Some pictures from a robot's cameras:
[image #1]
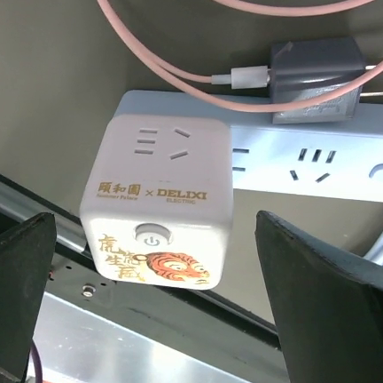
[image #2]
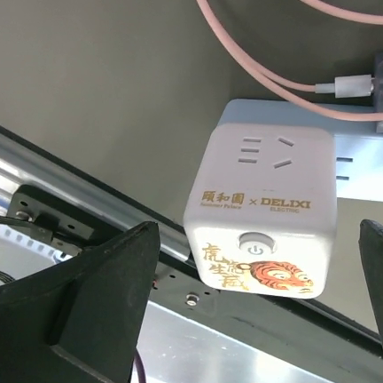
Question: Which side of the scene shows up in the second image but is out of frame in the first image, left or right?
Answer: left

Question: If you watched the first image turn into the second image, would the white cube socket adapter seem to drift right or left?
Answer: right

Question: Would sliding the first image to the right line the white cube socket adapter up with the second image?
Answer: yes

